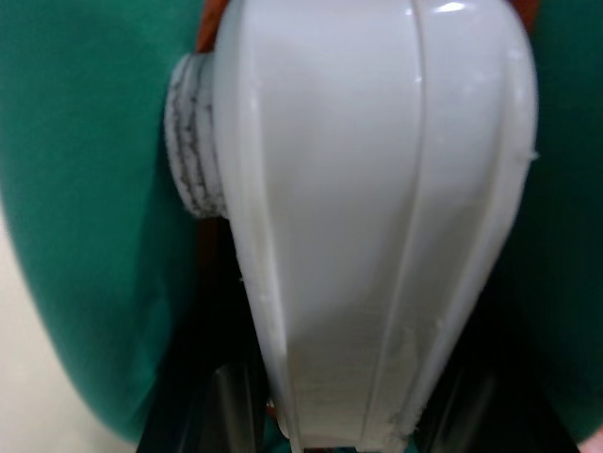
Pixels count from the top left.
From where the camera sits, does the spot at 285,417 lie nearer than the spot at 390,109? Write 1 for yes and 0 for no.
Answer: 0
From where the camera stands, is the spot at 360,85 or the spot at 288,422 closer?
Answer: spot at 360,85
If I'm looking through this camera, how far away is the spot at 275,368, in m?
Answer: 0.062
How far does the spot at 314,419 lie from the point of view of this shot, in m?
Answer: 0.070
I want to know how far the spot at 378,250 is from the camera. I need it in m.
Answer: 0.052
